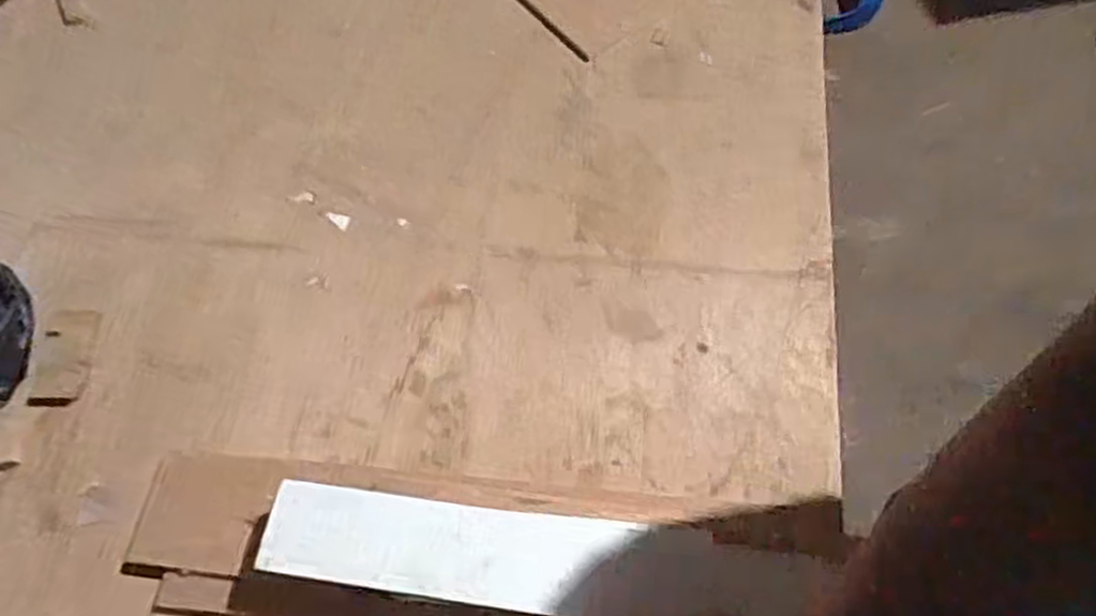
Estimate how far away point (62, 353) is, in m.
0.660
